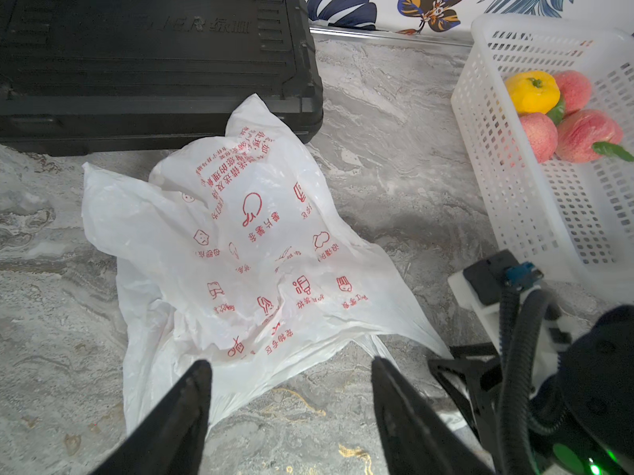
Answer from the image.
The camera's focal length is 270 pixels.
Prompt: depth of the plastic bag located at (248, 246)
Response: Depth: 9.9 in.

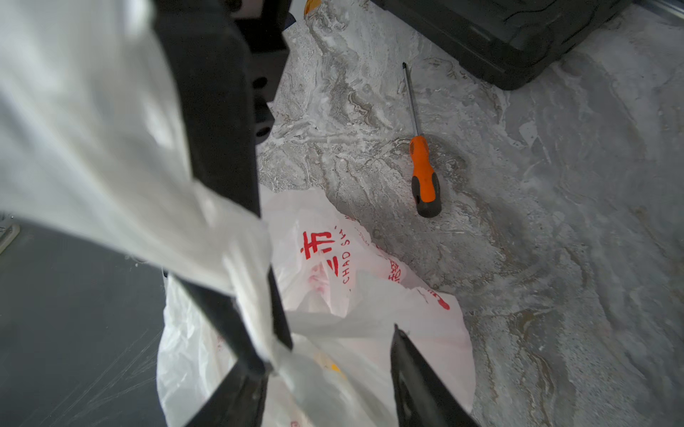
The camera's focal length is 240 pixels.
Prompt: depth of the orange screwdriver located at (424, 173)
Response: Depth: 12.0 in.

